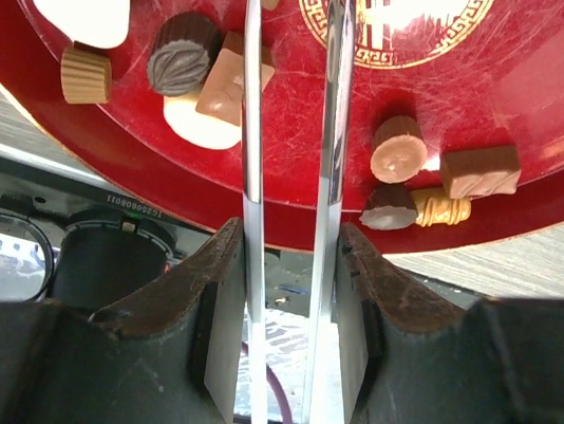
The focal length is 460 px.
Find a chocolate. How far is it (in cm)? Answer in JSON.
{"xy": [188, 38], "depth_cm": 16.6}
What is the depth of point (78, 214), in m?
0.271
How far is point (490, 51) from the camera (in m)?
0.182
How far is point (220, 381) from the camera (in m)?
0.087
